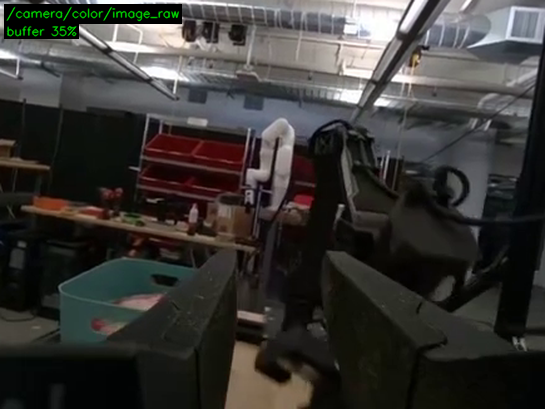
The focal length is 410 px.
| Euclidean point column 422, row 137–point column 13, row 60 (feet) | 16.8 |
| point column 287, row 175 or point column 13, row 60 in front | point column 287, row 175 |
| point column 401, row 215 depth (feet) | 1.0 |
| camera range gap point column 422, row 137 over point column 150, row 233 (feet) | 7.0 |
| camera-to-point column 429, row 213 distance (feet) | 1.0 |
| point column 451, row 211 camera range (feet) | 1.0 |
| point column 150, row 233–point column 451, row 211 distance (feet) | 8.8 |
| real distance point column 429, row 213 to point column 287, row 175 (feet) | 8.0 |
